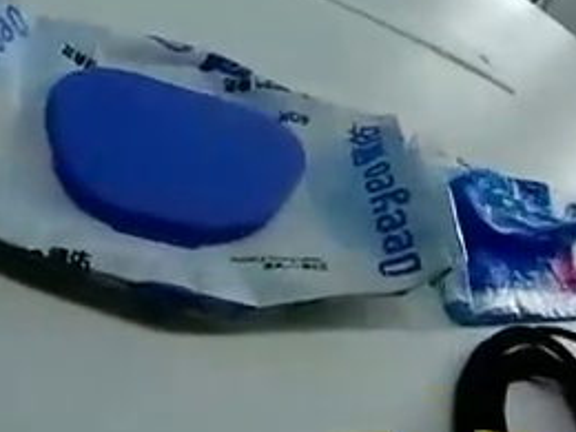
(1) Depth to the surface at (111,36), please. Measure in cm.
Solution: 19.5
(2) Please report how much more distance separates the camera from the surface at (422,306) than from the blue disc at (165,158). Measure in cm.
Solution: 2.6
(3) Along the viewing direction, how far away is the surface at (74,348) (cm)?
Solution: 12.4
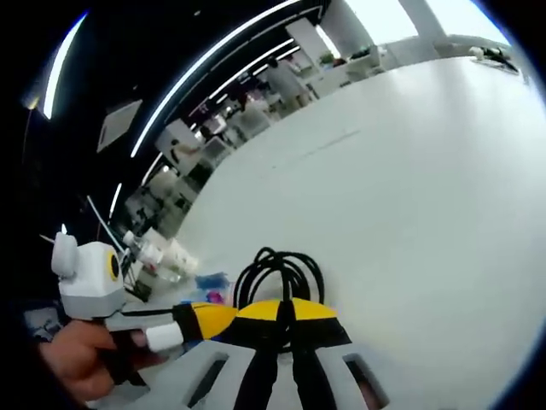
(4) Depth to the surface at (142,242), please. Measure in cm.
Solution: 33.6
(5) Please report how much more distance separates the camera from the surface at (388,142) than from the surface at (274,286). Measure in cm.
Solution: 4.4
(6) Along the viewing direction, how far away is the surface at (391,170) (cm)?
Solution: 21.8
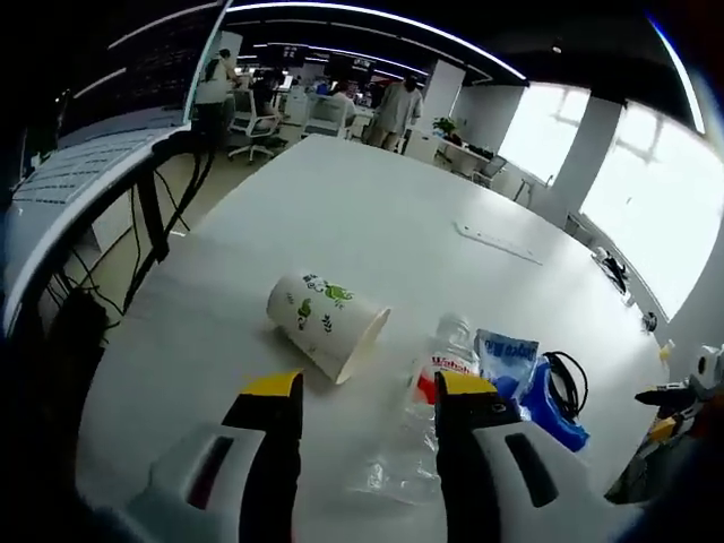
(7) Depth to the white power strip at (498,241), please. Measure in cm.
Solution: 51.2
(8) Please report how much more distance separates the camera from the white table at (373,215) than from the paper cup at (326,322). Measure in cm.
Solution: 26.2
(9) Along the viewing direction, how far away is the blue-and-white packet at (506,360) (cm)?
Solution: 22.7
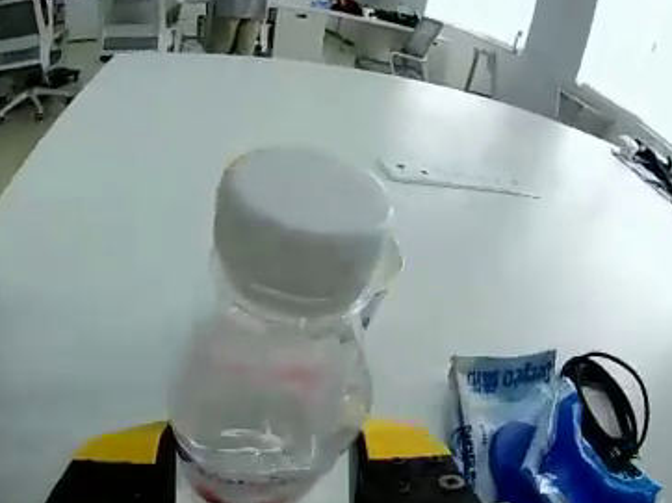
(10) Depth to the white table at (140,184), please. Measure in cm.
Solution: 35.4
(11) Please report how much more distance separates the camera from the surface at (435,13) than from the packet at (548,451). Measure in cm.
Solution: 366.3
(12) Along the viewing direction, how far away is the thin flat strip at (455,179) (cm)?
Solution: 52.9
